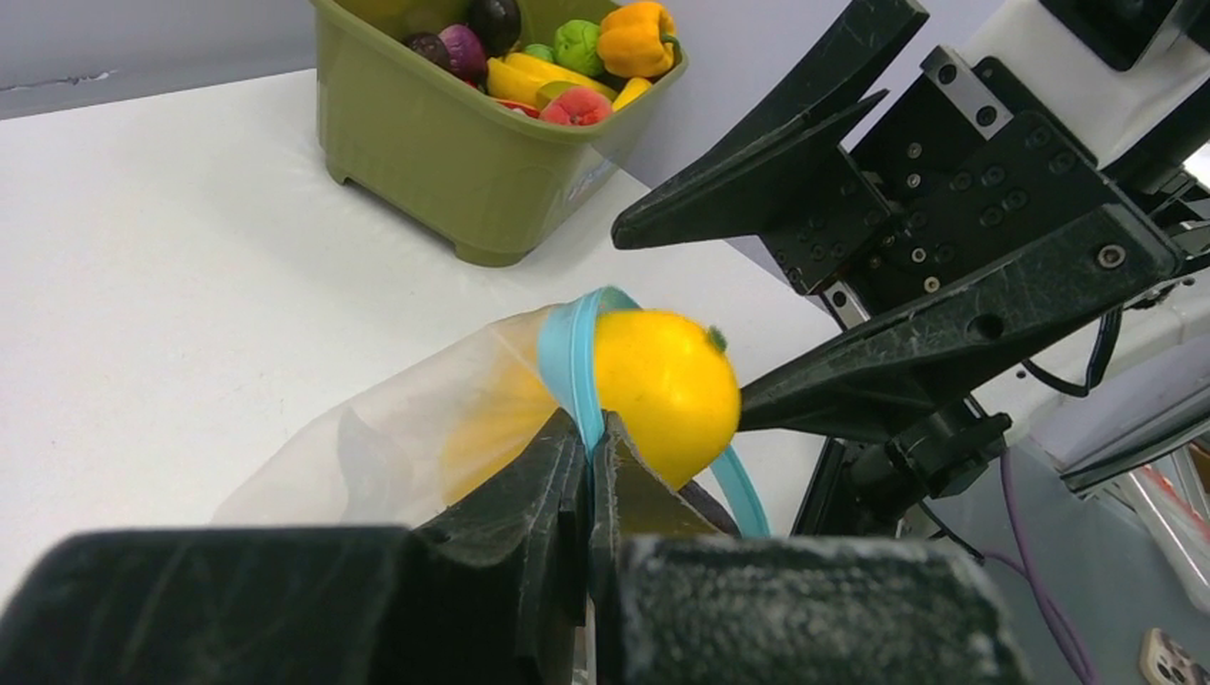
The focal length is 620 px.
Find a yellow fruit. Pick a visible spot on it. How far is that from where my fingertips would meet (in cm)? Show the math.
Where the fingertips would meet: pixel (593, 419), depth ≈ 14.9 cm
Yellow fruit: pixel (665, 377), depth ≈ 16.0 cm
Forward = object depth - fingertip depth = 16.0 - 14.9 = 1.1 cm
Right of the fingertips ≈ 1.8 cm
Down from the fingertips ≈ -0.9 cm
Total distance = √(forward² + right² + down²) = √(1.1² + 1.8² + (-0.9)²) = 2.3 cm
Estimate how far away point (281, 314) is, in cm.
46.9
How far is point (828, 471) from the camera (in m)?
0.58
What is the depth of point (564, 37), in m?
0.73
